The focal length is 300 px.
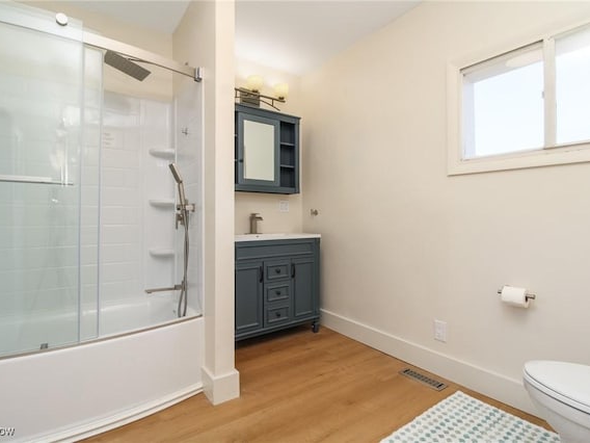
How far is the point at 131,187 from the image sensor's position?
2.40m

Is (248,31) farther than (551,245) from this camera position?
Yes

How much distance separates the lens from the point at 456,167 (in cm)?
194

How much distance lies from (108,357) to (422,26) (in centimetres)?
282

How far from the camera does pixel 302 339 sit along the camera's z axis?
265cm

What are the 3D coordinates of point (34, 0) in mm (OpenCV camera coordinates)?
(-1780, -1509, 2022)

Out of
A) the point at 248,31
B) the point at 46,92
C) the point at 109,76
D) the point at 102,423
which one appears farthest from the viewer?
the point at 248,31

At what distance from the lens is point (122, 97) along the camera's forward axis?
234cm

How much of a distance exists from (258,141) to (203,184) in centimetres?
101

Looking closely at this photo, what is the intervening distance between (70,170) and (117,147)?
0.70m

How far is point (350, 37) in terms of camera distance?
2583 mm

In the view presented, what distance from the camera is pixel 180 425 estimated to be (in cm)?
150

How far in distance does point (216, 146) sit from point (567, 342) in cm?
208

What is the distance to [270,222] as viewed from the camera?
10.1ft

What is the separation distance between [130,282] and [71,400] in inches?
42.5

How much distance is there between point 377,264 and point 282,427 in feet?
4.58

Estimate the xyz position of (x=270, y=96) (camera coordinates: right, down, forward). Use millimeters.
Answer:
(-253, -1281, 3079)

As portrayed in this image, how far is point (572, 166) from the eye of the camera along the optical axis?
151 cm

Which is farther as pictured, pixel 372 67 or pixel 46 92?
pixel 372 67

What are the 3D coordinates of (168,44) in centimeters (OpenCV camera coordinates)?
(-109, -152, 256)

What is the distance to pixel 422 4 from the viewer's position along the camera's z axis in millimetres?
2125

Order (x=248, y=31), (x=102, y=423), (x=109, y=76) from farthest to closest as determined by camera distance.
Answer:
1. (x=248, y=31)
2. (x=109, y=76)
3. (x=102, y=423)

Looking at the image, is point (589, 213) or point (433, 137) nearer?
point (589, 213)
